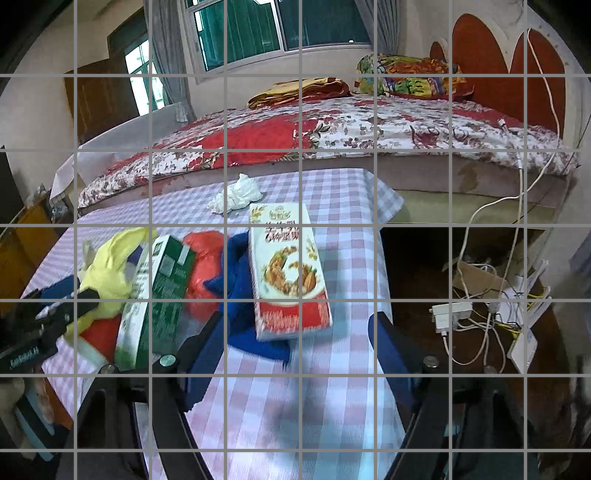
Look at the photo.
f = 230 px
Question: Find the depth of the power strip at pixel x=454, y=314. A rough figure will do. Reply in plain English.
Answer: Roughly 527 mm.

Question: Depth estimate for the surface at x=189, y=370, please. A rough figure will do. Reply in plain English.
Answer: It's roughly 67 mm from the lens.

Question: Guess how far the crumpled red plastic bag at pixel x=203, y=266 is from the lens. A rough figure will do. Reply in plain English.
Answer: Around 201 mm.

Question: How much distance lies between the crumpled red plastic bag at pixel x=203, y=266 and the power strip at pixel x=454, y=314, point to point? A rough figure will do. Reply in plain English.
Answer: Approximately 654 mm.

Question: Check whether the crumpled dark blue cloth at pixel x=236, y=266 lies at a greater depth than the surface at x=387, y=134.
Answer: no

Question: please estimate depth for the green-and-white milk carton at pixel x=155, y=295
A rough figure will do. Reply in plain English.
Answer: Somewhere near 158 mm.

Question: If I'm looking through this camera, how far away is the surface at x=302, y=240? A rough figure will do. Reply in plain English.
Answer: It's 178 mm away.

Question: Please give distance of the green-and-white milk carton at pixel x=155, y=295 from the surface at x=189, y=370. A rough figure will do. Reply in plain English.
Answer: roughly 120 mm

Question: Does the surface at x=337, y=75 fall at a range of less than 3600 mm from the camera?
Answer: yes

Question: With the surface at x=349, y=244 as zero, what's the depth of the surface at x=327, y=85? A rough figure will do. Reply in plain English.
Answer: That's about 561 mm.

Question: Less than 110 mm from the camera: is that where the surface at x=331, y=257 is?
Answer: no

